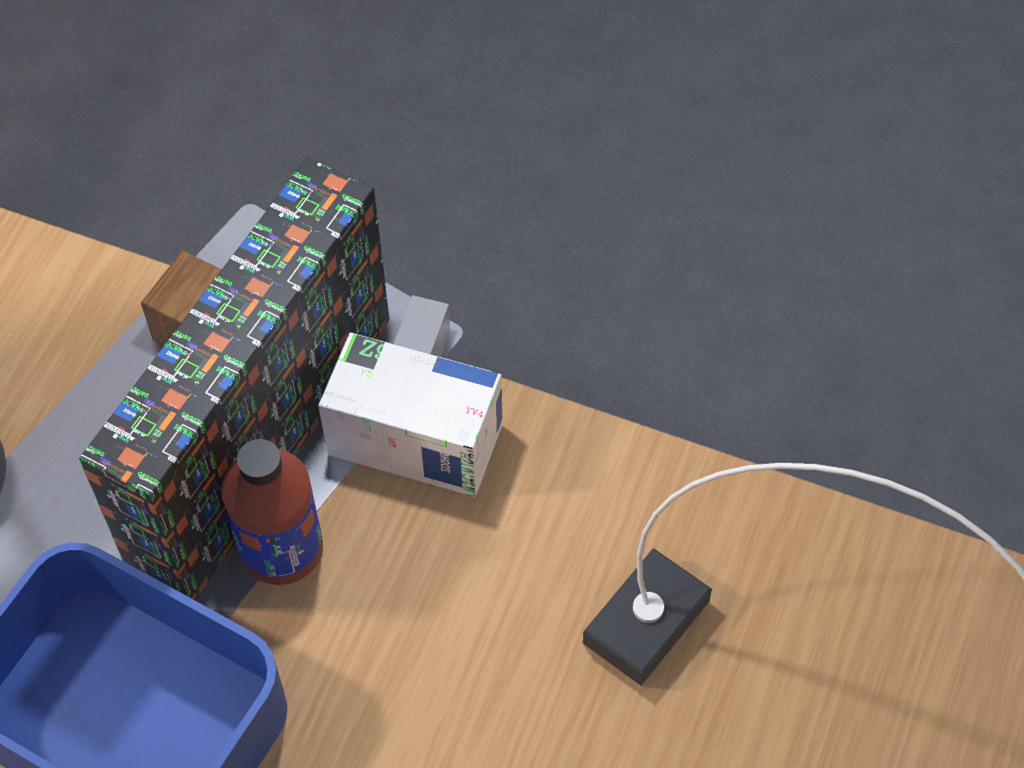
The distance of the bottle at 272,513 from the box at 412,414 is about 0.5 ft.
The distance of the spot at 162,724 from the spot at 647,282 is about 4.4 ft.
The distance of the spot at 3,657 from the spot at 269,403 is about 0.9 ft.
